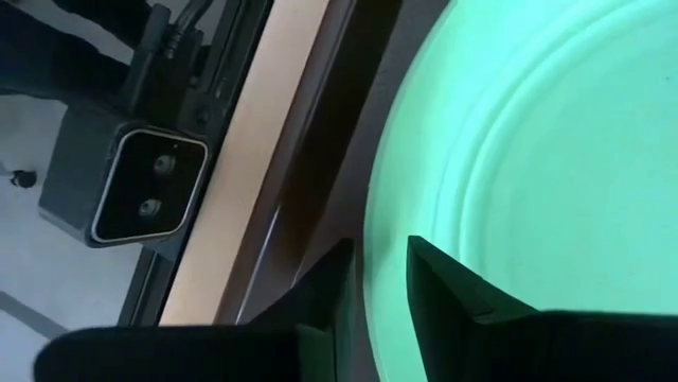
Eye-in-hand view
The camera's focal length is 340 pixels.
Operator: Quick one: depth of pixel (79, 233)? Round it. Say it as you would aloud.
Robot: eleven centimetres
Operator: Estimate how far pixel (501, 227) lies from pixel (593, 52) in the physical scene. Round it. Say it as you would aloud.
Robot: seven centimetres
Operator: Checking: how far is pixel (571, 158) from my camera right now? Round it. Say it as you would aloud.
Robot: twelve centimetres
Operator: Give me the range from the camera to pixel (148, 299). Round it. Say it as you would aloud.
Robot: sixteen centimetres
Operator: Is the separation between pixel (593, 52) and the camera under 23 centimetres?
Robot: yep
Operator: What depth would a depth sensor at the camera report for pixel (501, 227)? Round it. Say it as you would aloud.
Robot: thirteen centimetres
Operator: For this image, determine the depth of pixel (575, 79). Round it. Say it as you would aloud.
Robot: twelve centimetres
